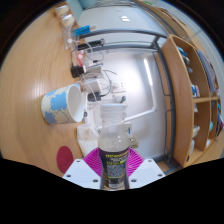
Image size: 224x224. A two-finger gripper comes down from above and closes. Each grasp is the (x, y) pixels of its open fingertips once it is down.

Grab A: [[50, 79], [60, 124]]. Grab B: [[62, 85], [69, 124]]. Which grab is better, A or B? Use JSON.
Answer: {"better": "B", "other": "slips"}

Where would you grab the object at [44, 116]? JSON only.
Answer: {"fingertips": [[63, 85], [69, 124]]}

